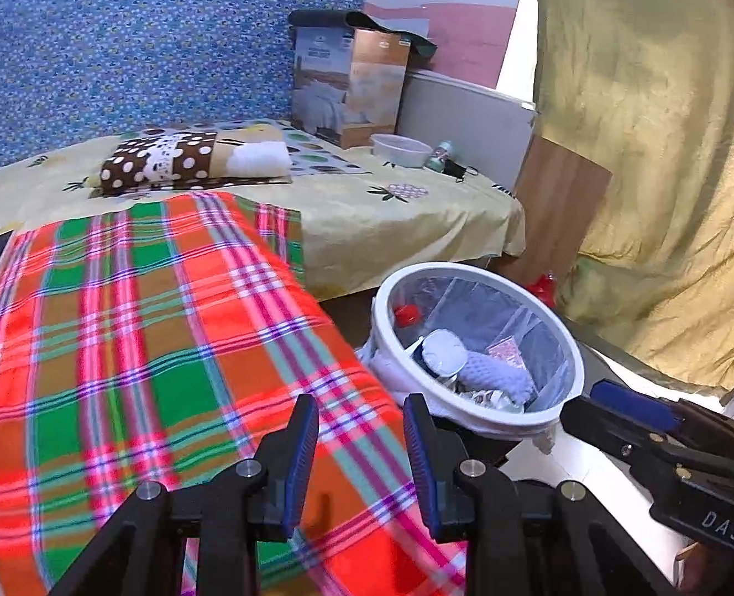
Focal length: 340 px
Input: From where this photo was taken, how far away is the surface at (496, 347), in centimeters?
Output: 37.6 centimeters.
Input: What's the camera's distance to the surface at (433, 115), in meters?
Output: 1.234 meters.
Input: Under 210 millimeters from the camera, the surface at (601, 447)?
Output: Yes.
